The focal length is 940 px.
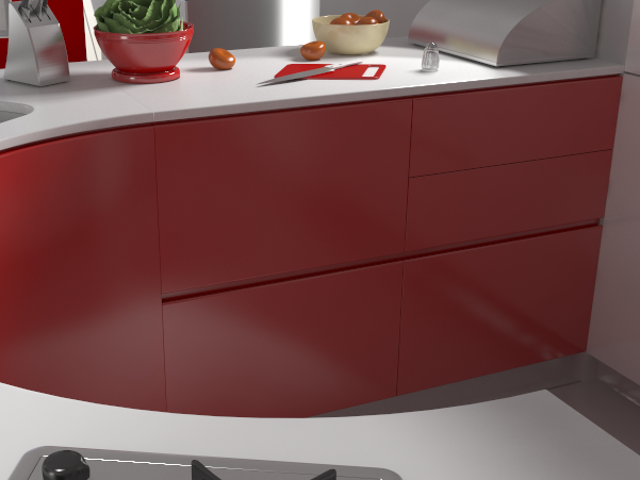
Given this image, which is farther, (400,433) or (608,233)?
(608,233)

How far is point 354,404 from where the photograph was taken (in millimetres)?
2339

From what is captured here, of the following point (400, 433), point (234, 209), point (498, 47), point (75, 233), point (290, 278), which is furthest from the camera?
point (498, 47)

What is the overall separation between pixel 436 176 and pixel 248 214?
47 cm

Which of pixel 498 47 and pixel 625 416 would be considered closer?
pixel 498 47

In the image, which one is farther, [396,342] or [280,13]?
[280,13]

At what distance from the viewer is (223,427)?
2.60 ft

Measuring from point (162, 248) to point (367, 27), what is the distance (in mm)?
840

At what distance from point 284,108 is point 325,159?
6.2 inches

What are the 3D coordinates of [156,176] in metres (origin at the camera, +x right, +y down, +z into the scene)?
(-0.33, -0.13, 1.90)

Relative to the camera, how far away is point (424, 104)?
2.14 meters

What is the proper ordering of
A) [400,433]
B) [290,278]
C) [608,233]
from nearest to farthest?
[400,433]
[290,278]
[608,233]

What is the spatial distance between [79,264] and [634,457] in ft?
4.31

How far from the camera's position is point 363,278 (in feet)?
7.29

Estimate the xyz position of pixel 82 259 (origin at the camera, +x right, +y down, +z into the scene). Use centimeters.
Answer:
(-47, 4, 186)

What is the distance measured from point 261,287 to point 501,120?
0.69 m

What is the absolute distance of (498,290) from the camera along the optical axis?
7.96 ft

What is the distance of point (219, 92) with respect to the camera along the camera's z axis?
203 centimetres

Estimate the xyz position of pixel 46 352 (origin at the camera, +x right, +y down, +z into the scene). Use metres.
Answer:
(-0.55, 0.23, 1.85)

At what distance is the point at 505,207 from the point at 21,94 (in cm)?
117

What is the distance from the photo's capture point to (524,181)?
7.69 ft

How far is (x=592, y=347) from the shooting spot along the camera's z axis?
2621mm

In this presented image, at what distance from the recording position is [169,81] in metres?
2.13
